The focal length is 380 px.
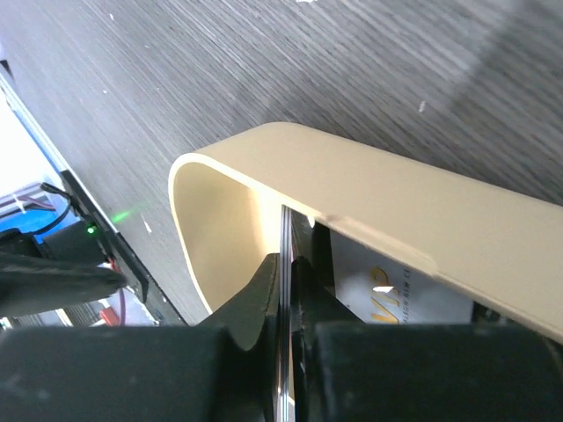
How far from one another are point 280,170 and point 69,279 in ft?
0.318

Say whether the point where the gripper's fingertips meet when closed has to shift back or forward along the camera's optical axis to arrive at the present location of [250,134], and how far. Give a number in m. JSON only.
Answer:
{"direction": "back", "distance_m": 0.031}

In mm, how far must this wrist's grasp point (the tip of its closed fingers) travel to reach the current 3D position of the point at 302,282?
42

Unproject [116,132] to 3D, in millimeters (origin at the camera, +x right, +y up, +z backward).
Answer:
(-128, 61, -299)

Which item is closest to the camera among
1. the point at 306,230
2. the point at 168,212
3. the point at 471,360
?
the point at 471,360

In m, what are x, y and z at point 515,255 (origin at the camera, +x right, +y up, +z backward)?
(0.042, -0.008, -0.067)

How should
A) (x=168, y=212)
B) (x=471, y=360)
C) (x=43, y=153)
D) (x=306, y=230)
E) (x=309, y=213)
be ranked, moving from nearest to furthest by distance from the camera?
(x=471, y=360) → (x=309, y=213) → (x=306, y=230) → (x=168, y=212) → (x=43, y=153)

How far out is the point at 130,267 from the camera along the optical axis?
1.493ft

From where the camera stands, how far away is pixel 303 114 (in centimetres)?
13.6

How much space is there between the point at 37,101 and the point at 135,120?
0.955 feet

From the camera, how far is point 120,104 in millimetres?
265

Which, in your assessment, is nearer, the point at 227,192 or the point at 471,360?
the point at 471,360

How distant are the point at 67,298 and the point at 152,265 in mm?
266

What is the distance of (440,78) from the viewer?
94mm

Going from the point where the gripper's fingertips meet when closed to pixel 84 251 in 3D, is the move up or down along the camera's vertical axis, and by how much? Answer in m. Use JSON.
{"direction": "down", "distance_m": 0.030}

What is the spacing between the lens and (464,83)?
0.090 meters

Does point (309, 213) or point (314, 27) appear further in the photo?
point (314, 27)

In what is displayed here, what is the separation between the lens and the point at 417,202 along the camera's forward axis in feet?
0.269

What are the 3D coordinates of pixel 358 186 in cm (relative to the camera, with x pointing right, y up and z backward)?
(1.8, 0.6, -8.9)

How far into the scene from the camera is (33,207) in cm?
72.8

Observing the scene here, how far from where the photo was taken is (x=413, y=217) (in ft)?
0.254

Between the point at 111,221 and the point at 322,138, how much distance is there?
41.1 cm

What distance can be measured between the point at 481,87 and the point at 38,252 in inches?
19.20

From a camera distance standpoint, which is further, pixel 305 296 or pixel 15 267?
pixel 15 267

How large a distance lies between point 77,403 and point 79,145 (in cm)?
43.0

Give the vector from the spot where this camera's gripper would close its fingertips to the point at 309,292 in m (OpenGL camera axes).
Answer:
(0.006, -0.001, 0.050)

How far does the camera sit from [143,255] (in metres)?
0.419
